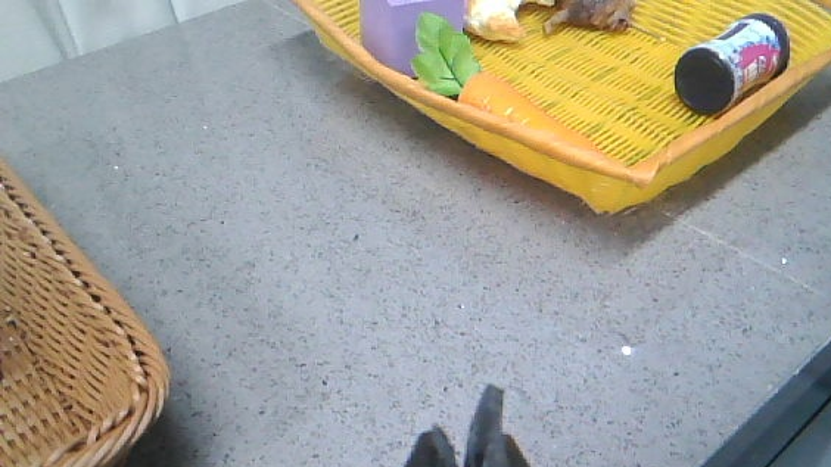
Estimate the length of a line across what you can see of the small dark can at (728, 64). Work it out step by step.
True size ≈ 8.4 cm
Edge pixels: (681, 98), (782, 26)
Size in pixels = √((782 − 681)² + (98 − 26)²) = 124 px
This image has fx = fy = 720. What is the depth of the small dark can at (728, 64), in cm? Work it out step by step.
Depth = focal length × true size ÷ size in pixels = 720 × 8.4 ÷ 124 = 48.8 cm
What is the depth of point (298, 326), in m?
0.396
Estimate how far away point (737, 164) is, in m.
0.486
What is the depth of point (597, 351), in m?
0.373
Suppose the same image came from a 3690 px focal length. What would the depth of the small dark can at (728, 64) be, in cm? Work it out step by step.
Depth = focal length × true size ÷ size in pixels = 3690 × 8.4 ÷ 124 = 250.0 cm
